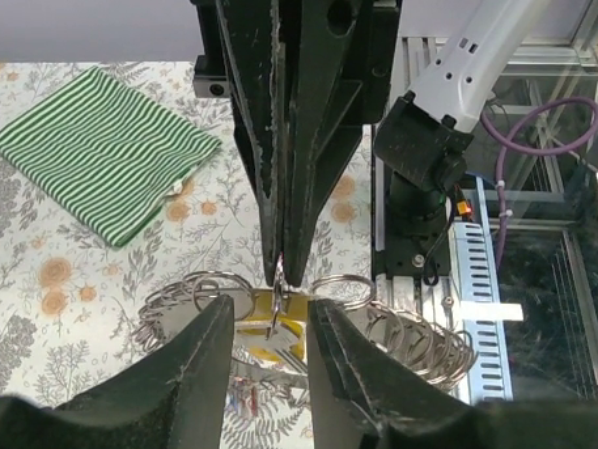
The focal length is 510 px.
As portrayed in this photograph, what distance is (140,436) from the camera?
0.166 feet

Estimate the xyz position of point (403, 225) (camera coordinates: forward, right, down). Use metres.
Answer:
(0.587, 0.119, 0.002)

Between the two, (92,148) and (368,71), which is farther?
(92,148)

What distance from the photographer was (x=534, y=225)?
59.4 centimetres

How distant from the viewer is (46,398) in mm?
499

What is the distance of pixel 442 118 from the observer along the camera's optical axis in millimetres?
477

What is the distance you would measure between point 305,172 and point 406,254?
17.08 inches

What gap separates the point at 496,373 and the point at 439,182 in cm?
19.5

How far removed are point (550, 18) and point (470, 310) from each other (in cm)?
47.8

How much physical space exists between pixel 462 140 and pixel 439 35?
1.244ft

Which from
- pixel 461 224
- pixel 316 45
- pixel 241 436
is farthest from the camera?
pixel 461 224

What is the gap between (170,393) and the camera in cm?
7.7

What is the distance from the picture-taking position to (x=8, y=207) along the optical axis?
641 mm

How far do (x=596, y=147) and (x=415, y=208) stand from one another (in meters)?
0.277

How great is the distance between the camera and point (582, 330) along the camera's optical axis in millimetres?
520

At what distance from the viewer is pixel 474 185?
634 mm

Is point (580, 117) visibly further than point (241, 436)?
Yes

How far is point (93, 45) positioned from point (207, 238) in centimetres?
45.9

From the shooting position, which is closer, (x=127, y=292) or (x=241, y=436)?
(x=241, y=436)

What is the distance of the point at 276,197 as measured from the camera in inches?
6.13

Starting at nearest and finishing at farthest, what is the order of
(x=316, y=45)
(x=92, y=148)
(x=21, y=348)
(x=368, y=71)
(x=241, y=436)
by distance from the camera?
(x=316, y=45), (x=368, y=71), (x=241, y=436), (x=21, y=348), (x=92, y=148)

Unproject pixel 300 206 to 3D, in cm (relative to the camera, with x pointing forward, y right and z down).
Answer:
(15.5, 0.0, -0.5)

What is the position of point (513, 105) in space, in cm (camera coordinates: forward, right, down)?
(71.6, 29.6, -16.4)
